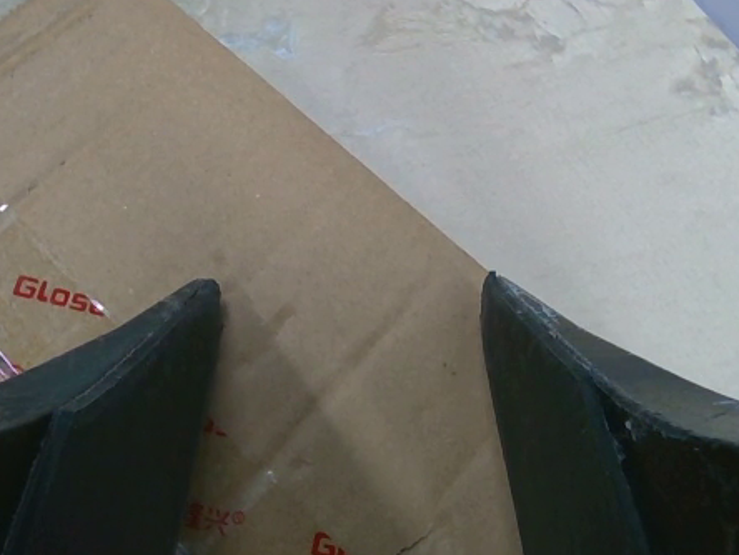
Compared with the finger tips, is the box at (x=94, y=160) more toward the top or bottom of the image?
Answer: Top.
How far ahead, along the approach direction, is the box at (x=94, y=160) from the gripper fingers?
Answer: 2.8cm.
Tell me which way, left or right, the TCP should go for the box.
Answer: Left.
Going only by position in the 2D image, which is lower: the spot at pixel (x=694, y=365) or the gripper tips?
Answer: The spot at pixel (x=694, y=365).
